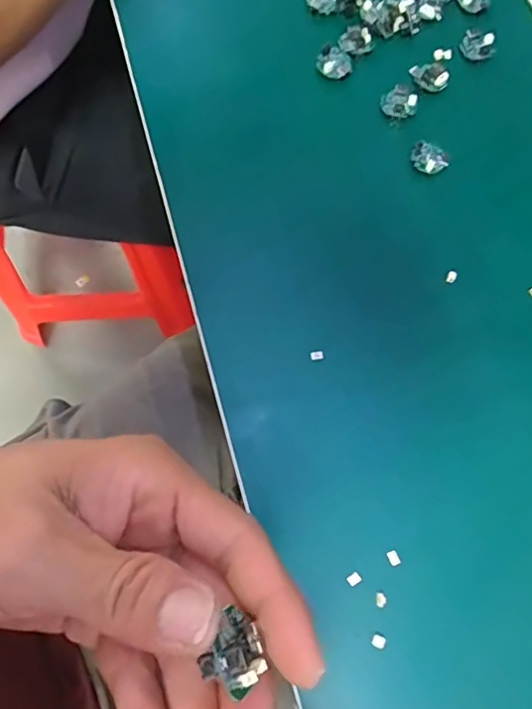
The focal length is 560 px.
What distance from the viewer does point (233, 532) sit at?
0.180m

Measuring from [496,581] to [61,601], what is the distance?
9.06 inches

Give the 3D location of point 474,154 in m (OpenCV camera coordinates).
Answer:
(0.139, -0.133, 0.371)

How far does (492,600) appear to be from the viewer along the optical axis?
0.291 m

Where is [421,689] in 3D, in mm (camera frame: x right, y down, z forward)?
(77, 166, 277)

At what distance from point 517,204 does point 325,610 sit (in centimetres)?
27.4

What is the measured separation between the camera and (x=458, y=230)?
35.6 cm

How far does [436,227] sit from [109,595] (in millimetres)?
292

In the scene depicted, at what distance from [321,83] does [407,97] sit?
6.1 cm

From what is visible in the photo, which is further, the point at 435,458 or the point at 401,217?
the point at 401,217

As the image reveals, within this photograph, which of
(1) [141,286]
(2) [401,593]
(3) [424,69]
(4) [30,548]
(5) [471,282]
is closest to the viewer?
(4) [30,548]

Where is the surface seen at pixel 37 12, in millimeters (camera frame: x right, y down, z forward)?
(-160, -238, 389)

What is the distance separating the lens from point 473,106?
0.382m

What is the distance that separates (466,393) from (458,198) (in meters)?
0.129

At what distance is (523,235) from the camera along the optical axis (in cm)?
35.4

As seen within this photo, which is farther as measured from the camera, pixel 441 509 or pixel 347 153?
pixel 347 153

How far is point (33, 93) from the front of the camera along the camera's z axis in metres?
0.513

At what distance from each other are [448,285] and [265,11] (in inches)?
9.73

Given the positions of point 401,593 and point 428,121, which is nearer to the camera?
point 401,593

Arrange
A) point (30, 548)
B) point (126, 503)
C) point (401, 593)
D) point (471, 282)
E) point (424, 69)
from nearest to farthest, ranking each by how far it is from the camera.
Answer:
point (30, 548), point (126, 503), point (401, 593), point (471, 282), point (424, 69)

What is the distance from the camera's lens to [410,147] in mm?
372

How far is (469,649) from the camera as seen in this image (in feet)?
0.933

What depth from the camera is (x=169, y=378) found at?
49.8 cm
